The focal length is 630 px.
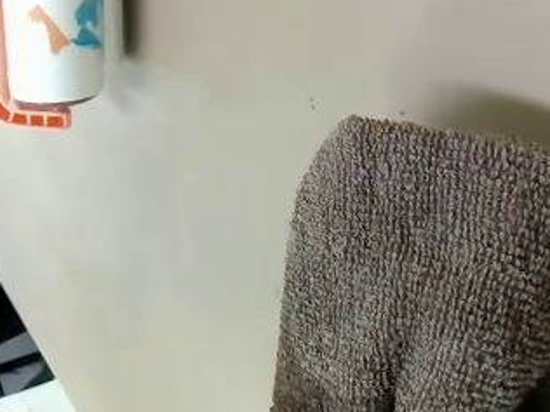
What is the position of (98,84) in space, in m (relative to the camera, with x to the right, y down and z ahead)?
(-0.076, -0.055, 0.270)

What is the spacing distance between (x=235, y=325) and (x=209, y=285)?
0.022m

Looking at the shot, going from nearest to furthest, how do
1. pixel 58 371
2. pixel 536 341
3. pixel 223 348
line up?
pixel 536 341 < pixel 223 348 < pixel 58 371

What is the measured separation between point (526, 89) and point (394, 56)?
41mm

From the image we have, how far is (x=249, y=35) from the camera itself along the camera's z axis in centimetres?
21.5

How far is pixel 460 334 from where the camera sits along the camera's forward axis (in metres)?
0.108

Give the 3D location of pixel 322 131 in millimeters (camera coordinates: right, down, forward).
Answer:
(15, -23, 197)

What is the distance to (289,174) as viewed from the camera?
21.4cm

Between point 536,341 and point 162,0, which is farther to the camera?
point 162,0

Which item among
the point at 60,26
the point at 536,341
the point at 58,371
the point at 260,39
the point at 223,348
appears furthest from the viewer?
the point at 58,371

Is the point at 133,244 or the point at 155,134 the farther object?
the point at 133,244

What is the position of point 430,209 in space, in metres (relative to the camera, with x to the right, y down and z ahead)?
(0.028, 0.000, 0.111)

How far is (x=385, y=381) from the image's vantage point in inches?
4.74

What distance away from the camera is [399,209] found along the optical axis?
0.115 m

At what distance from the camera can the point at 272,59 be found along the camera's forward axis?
0.209m

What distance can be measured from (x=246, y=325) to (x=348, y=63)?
0.122 metres

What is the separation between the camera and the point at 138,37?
0.280m

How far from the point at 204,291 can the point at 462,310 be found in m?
0.184

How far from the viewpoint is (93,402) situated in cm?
46.9

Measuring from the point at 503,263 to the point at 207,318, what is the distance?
19.7cm

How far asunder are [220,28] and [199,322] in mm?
135

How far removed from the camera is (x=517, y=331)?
4.07 inches
